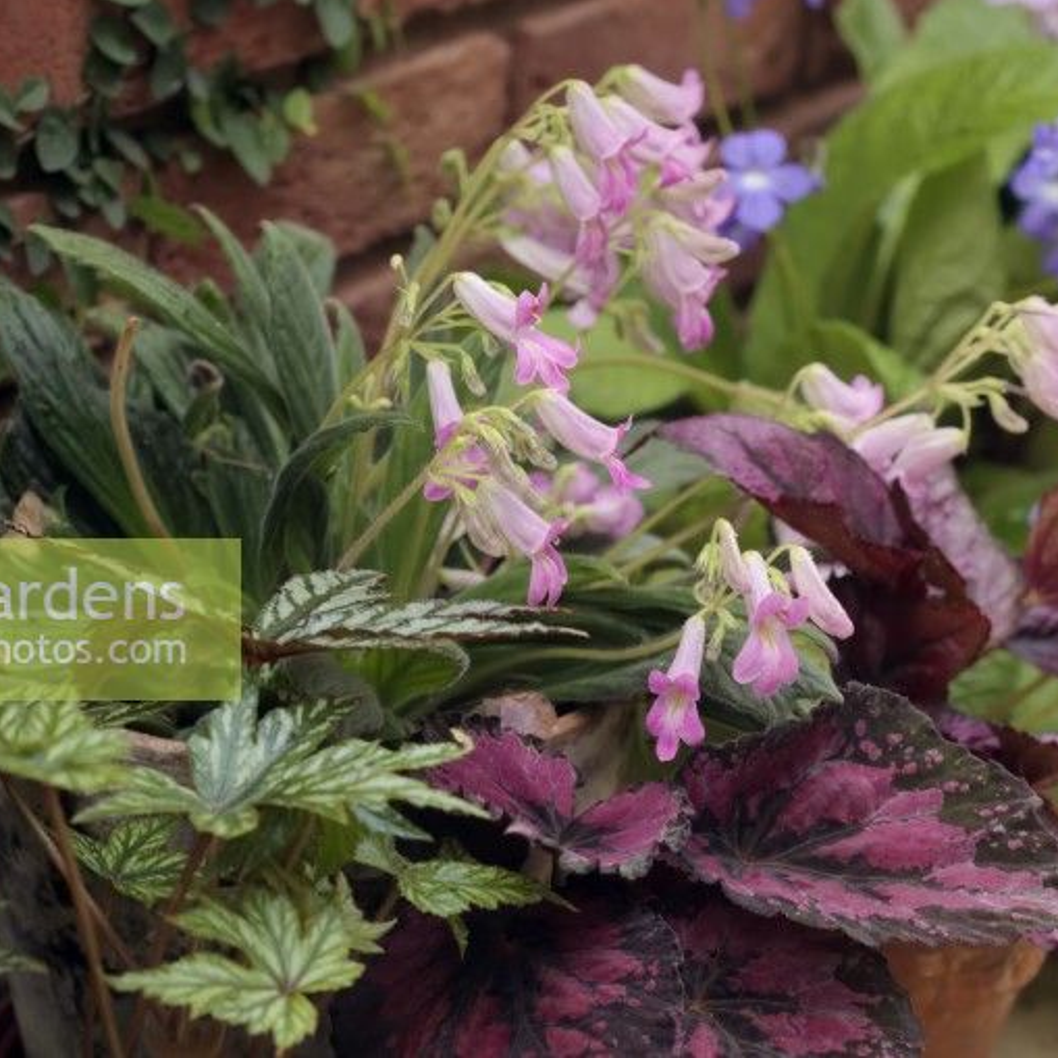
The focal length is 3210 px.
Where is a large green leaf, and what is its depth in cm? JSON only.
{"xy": [919, 148], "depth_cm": 141.0}
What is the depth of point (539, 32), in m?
1.417
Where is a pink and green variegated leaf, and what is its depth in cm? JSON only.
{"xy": [884, 834], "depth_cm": 103.6}
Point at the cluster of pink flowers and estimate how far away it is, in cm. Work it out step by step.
Location: (624, 200)
Edges: (605, 80), (682, 346)
Size in pixels = √((682 − 605)² + (346 − 80)²) = 277 px
True size ≈ 9.6 cm
Depth = focal length × true size / size in pixels = 3210 × 9.6 / 277 = 111.2 cm
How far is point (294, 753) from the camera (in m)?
0.955
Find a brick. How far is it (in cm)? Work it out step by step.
Location: (364, 154)
Edges: (161, 262), (506, 75)
Size in pixels = √((506 − 161)² + (262 − 75)²) = 392 px
True size ≈ 16.6 cm
Depth = focal length × true size / size in pixels = 3210 × 16.6 / 392 = 135.9 cm
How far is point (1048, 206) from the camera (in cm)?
140.1
